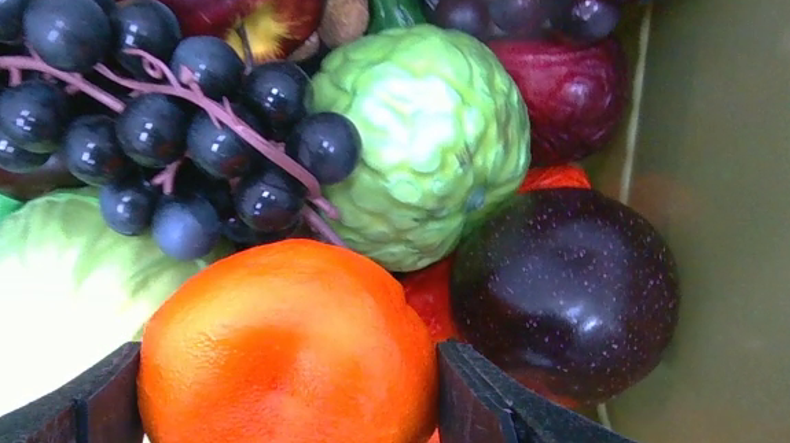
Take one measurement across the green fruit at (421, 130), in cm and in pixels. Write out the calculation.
True size ≈ 6.7 cm
Edge pixels: (402, 28), (445, 255)
Size in pixels = sqrt((445 - 402)^2 + (255 - 28)^2) = 231 px
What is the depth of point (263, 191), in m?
0.150
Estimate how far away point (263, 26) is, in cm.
17.7
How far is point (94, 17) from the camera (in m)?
0.136
